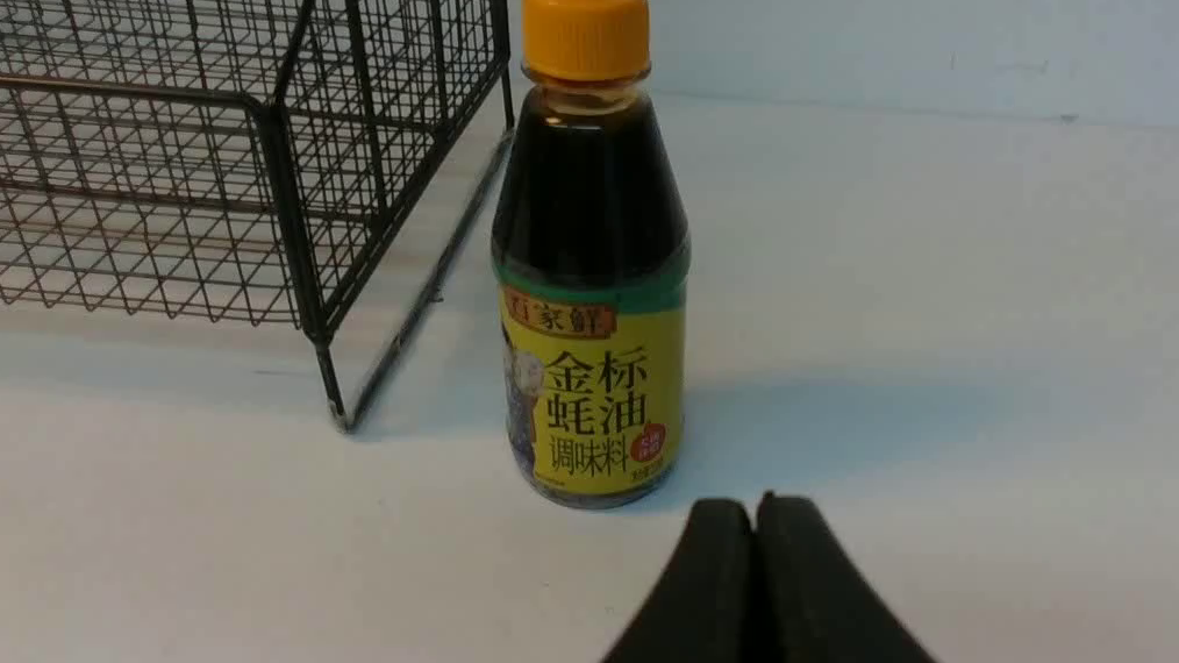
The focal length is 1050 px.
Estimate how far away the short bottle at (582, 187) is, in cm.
29.8
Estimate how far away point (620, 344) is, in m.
0.320
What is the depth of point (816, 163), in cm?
55.0
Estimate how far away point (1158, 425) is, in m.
0.409
